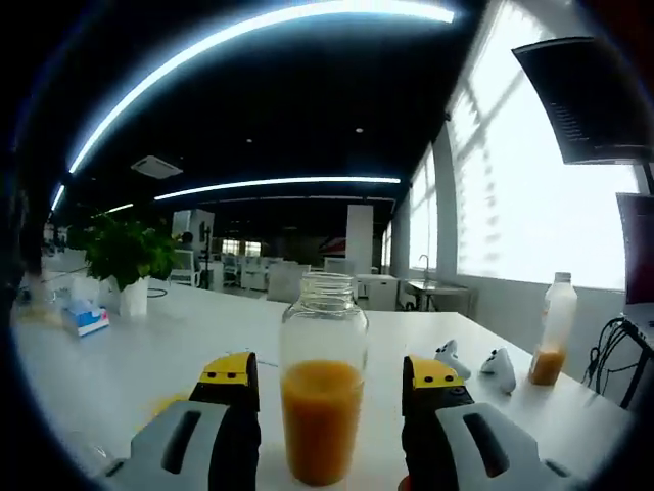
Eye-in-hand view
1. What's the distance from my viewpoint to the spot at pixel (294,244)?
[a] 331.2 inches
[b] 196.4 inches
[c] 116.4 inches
[b]
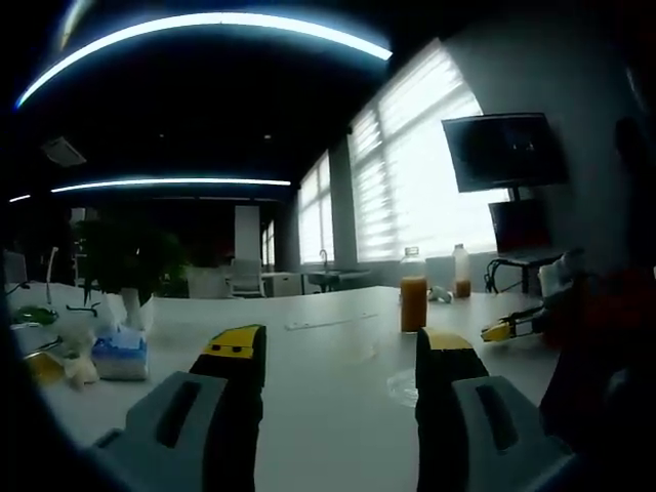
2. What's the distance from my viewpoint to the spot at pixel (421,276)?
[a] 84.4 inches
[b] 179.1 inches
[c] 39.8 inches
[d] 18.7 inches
[d]
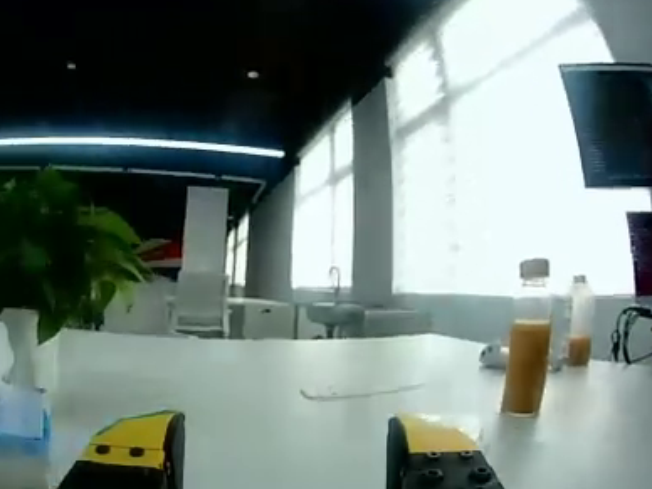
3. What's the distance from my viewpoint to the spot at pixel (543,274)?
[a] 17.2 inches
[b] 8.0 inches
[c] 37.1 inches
[a]
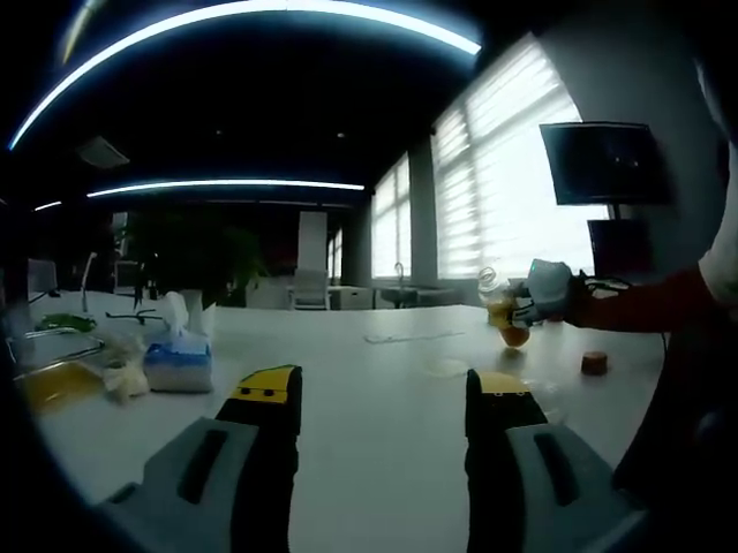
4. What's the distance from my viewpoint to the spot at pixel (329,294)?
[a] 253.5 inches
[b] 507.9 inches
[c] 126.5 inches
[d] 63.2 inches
[c]
